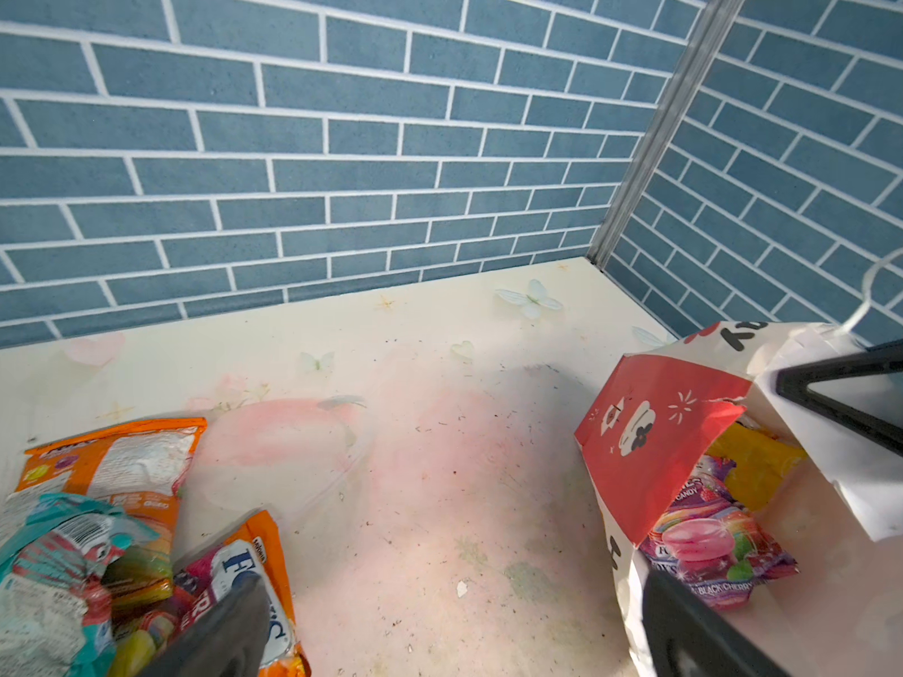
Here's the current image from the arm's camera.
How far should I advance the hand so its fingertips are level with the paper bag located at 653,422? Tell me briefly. 15.0cm.
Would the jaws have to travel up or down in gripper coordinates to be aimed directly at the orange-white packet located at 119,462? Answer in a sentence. Go down.
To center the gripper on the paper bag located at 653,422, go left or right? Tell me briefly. Right, that's it.
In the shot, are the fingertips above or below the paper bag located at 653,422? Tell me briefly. In the shot, the fingertips are below the paper bag located at 653,422.
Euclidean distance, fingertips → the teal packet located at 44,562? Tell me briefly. Around 26.7cm to the teal packet located at 44,562.
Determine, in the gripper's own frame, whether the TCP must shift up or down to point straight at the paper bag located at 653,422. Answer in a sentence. Move down.
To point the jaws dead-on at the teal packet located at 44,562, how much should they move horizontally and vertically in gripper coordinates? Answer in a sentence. Go 23.2cm to the left and 9.9cm down.
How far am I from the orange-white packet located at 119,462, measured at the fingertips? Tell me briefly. 33.9cm.
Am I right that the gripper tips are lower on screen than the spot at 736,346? Yes.
